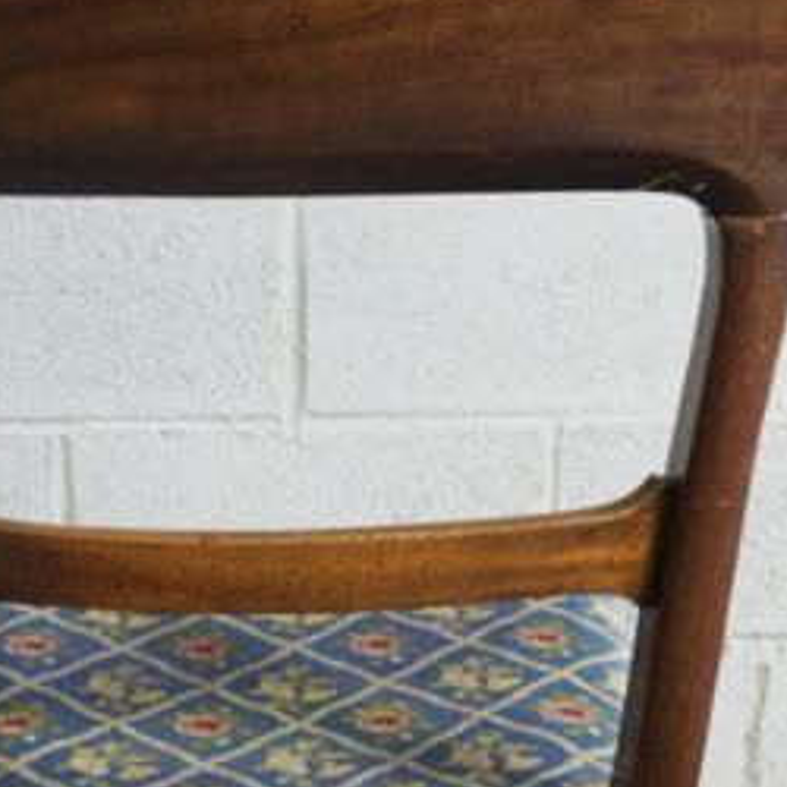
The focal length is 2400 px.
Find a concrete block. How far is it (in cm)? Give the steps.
Position in the image: (306, 480)
Opposite edges: (73, 480), (539, 473)
Size in pixels = √((539 − 73)² + (480 − 473)²) = 466 px
Real size ≈ 42.5 cm
Distance = focal length × real size ÷ size in pixels = 2400 × 42.5 ÷ 466 = 218.9 cm
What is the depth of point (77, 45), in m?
0.950
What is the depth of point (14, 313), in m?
2.114
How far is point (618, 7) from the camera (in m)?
0.951
